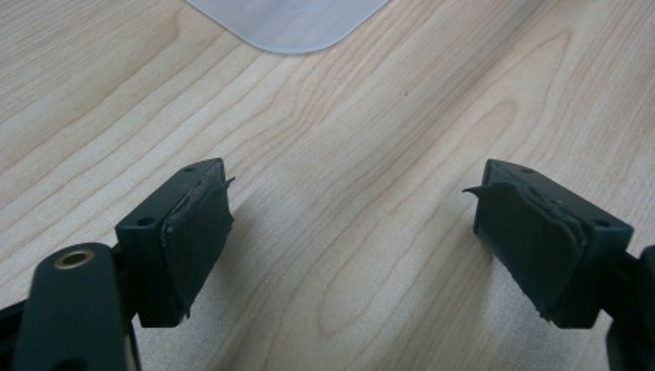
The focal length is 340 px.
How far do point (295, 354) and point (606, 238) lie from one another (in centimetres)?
7.4

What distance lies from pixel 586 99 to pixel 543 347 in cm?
9.1

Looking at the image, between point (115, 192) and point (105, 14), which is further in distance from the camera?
point (105, 14)

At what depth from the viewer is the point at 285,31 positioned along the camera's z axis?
137mm

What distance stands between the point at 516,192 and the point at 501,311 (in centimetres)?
3.6

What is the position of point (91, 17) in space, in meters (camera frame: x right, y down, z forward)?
(-0.100, -0.072, 0.142)

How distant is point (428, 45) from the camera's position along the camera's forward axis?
0.13m

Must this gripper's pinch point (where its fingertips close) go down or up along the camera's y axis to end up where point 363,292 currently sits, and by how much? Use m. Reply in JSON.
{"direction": "down", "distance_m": 0.028}

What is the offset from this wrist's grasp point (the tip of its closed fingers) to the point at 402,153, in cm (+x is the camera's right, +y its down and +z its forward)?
(1.5, -1.3, 0.2)

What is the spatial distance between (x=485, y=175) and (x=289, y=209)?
0.190ft

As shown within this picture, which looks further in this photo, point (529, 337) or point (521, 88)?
point (521, 88)

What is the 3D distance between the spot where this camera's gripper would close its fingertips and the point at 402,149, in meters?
0.02

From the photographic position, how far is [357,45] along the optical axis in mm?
134

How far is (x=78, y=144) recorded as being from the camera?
11.5cm

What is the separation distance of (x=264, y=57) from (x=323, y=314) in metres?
0.10

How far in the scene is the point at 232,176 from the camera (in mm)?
110

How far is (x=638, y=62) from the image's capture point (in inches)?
5.13

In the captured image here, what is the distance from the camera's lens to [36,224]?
0.338 feet

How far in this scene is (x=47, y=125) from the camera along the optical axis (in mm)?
118

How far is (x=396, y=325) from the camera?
0.297 feet

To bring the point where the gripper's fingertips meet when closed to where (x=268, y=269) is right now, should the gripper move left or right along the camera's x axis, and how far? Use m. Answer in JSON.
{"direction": "left", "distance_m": 0.027}

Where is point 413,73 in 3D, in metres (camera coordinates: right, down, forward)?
(0.033, -0.043, 0.128)

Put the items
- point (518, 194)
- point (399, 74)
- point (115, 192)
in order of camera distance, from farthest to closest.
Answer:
1. point (399, 74)
2. point (115, 192)
3. point (518, 194)

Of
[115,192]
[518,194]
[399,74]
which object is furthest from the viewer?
[399,74]

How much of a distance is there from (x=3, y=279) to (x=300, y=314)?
86 millimetres

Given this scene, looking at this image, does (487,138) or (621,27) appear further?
(621,27)

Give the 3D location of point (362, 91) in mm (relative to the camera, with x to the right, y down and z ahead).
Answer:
(13, -35, 124)
